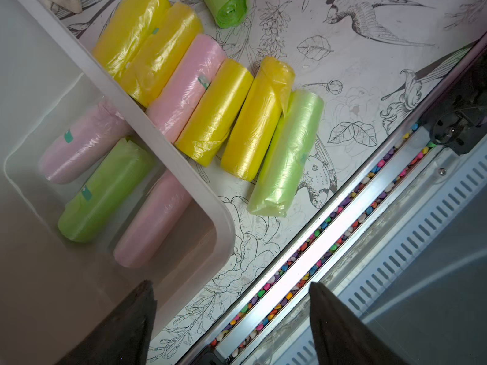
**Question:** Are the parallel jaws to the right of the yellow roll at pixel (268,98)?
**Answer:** No.

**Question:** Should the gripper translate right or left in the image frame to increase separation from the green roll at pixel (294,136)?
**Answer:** left

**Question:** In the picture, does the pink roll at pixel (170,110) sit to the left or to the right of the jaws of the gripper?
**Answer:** left

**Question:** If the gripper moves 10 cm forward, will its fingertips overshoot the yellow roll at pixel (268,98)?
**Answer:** No.

